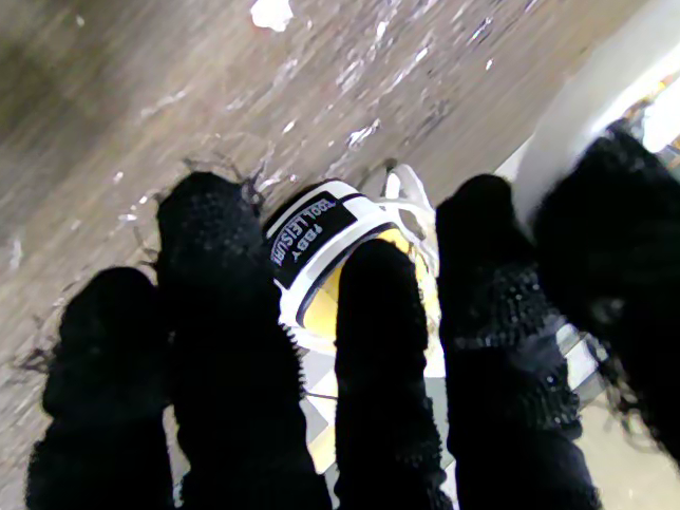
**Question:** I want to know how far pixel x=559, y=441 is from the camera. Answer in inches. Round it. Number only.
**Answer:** 4

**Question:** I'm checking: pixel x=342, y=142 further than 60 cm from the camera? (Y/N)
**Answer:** N.

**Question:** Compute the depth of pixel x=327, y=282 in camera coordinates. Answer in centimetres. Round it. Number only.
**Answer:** 24

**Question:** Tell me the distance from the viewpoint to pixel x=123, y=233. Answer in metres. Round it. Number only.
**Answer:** 0.17

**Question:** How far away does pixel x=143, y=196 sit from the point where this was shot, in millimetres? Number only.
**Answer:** 167

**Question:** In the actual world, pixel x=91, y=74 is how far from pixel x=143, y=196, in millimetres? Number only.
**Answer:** 53

